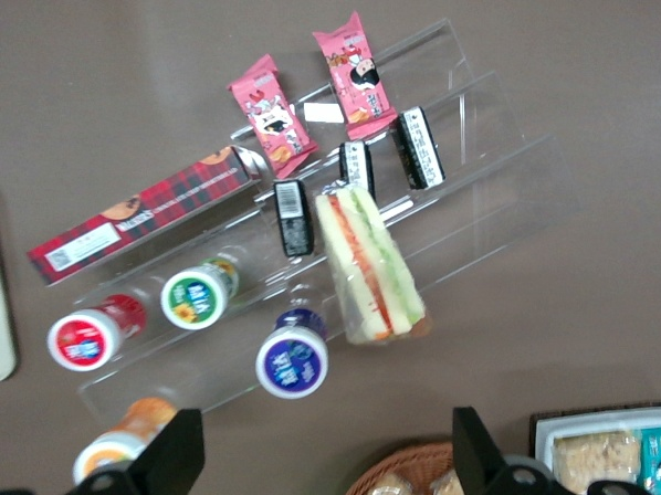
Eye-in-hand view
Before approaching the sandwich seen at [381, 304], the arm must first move 26 millimetres to the right and 4 millimetres up.
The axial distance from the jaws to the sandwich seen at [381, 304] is 164 millimetres.
